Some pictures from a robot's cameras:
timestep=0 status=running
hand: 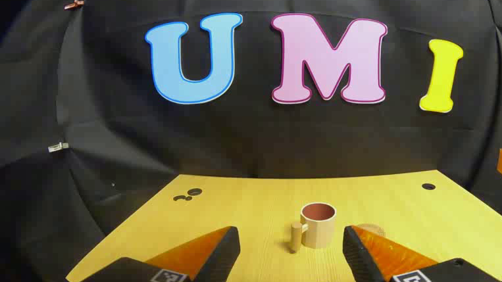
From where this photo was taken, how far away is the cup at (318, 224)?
39.1 cm.
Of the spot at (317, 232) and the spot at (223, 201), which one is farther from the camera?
The spot at (223, 201).
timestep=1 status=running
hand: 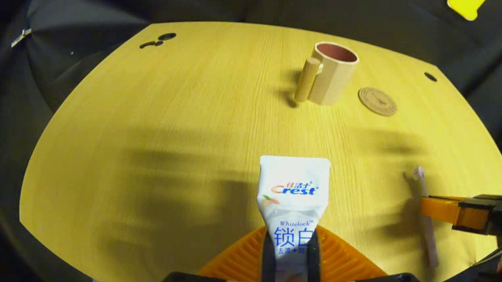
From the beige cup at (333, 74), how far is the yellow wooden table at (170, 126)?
27.6 cm.
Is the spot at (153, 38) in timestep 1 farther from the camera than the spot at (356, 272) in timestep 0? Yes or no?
Yes.
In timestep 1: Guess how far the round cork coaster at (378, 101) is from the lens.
37.7 cm.
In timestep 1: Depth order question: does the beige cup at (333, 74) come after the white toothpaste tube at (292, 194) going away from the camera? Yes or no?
Yes.
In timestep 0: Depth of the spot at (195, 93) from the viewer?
64.7 cm.
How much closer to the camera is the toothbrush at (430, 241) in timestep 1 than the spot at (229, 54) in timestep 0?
39.5 cm.
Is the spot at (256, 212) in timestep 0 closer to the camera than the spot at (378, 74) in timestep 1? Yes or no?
No.
